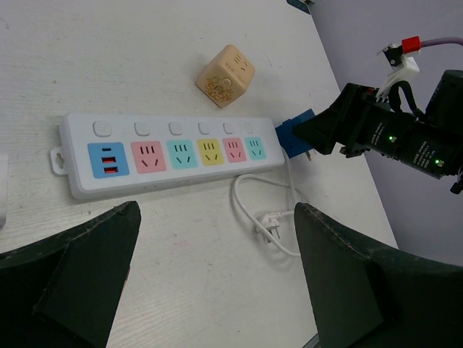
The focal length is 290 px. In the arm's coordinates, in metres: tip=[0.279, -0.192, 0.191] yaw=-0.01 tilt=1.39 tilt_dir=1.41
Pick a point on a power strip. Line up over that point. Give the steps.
Power strip: pixel (114, 155)
Where the gripper would land: (105, 255)
Offset right in the image: about -0.019 m, after correcting for the viewing angle (in raw pixels, the point is right of the landing spot)
Offset up in the image: about 0.086 m
Image right, in the arm's axes = (cos(yaw), sin(yaw)) = (cos(-0.01), sin(-0.01)) = (1.000, -0.010)
Image up, in the arm's axes = (-sin(yaw), cos(yaw)) = (0.010, 1.000)
Move = offset right * image right + offset up * image up = -0.019 * (1.000, -0.010) + 0.086 * (0.010, 1.000) = (-0.018, 0.086) m
Goal = tip + move = (0.279, -0.192) + (-0.018, 0.086) = (0.261, -0.106) m
Length of the move = sqrt((-0.018)^2 + 0.086^2) = 0.088 m
Lined up before the move (within 0.02 m)? 0.088 >= 0.02, so no
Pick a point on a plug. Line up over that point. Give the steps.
Plug: pixel (294, 146)
Where the gripper would land: (105, 255)
Offset right in the image: about 0.262 m
Offset up in the image: about 0.205 m
Image right, in the arm's axes = (cos(yaw), sin(yaw)) = (cos(-0.01), sin(-0.01)) = (1.000, -0.010)
Image up, in the arm's axes = (-sin(yaw), cos(yaw)) = (0.010, 1.000)
Move = offset right * image right + offset up * image up = 0.262 * (1.000, -0.010) + 0.205 * (0.010, 1.000) = (0.264, 0.202) m
Goal = tip + move = (0.279, -0.192) + (0.264, 0.202) = (0.543, 0.010) m
Length of the move = sqrt(0.264^2 + 0.202^2) = 0.332 m
Lined up before the move (within 0.02 m)? 0.332 >= 0.02, so no
